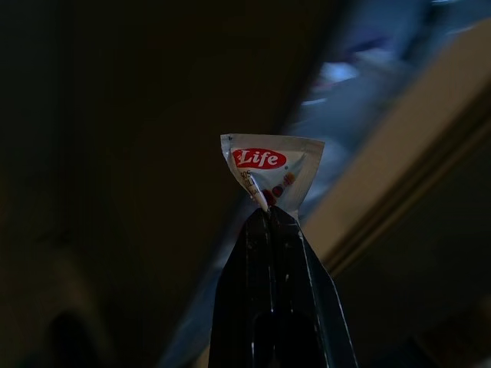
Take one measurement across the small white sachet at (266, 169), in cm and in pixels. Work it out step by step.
True size ≈ 3.4 cm
Opposite edges: (225, 159), (313, 181)
Apparent size = √((313 - 225)² + (181 - 159)²) = 91 px
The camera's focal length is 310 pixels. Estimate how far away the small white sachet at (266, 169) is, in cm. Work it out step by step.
Distance = focal length × true size / apparent size = 310 × 3.4 / 91 = 11.6 cm
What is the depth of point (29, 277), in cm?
89.0
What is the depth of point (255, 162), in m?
0.108
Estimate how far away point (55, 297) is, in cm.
90.2
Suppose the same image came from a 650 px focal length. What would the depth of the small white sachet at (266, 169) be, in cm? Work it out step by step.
Distance = focal length × true size / apparent size = 650 × 3.4 / 91 = 24.3 cm
